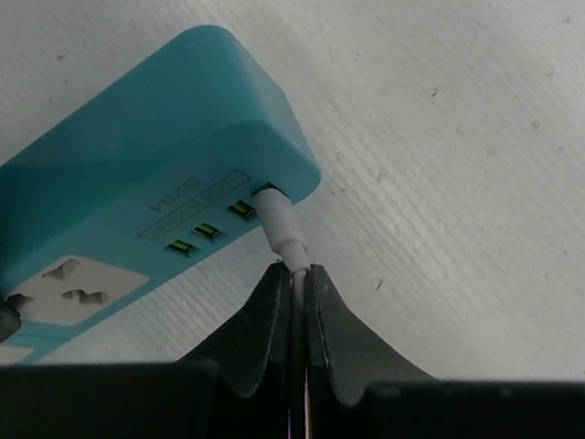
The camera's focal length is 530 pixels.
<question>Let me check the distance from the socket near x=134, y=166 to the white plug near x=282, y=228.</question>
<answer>4.0 centimetres.</answer>
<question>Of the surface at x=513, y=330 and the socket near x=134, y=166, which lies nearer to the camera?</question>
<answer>The socket near x=134, y=166.</answer>
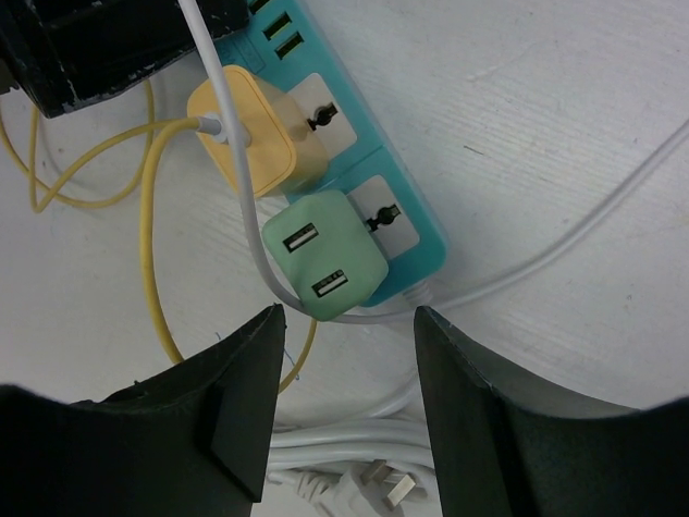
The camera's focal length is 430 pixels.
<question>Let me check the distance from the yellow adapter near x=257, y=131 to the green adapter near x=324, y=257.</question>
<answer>4.8 centimetres.</answer>
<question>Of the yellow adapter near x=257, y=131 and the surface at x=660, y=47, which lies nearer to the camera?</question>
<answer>The yellow adapter near x=257, y=131.</answer>
